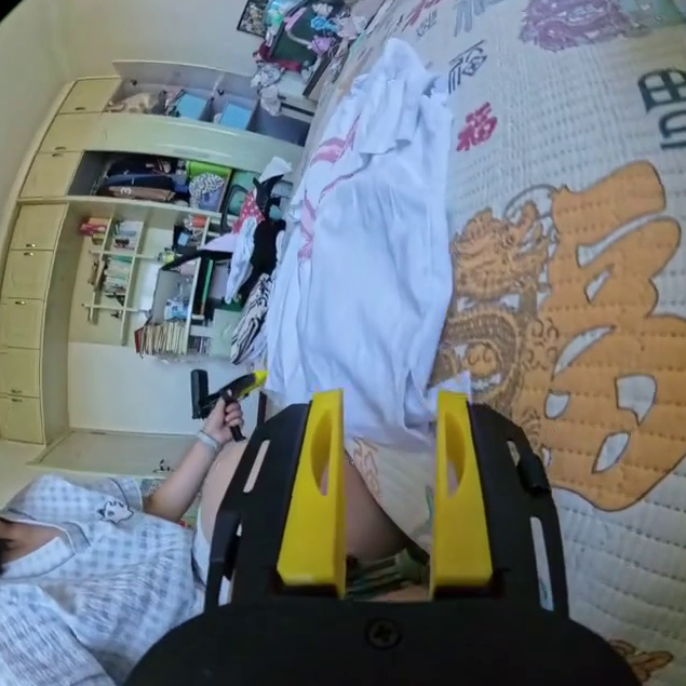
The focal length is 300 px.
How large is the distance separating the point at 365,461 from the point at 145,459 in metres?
2.503

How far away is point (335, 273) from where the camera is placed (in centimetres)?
35.8

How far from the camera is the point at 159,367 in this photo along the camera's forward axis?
2.532 metres

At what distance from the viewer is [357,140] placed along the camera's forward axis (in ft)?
1.366

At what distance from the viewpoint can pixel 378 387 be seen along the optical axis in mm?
240

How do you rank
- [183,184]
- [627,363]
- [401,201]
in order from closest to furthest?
[627,363] → [401,201] → [183,184]

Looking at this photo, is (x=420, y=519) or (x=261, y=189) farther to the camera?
(x=261, y=189)

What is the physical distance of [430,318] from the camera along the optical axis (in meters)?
0.196

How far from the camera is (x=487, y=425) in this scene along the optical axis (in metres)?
0.088

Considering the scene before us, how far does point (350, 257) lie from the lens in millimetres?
332

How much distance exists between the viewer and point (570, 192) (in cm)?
11.4

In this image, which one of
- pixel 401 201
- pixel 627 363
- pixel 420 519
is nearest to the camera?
pixel 627 363

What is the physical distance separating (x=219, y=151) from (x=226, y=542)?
281.0 cm

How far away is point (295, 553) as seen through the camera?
0.057 metres

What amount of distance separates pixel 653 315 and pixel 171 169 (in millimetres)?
2978

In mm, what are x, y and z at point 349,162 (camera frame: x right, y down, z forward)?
(2, -268, 418)

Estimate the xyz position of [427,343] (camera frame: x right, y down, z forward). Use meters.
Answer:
(0.055, -0.001, 0.195)

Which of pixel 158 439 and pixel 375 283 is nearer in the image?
pixel 375 283

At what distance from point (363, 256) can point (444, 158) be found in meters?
0.124

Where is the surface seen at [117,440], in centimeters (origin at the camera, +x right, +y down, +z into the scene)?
(-201.0, 73.7, 219.2)

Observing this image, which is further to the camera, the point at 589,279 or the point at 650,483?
the point at 589,279

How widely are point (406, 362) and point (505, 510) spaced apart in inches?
6.12

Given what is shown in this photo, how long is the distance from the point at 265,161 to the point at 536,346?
9.063 feet
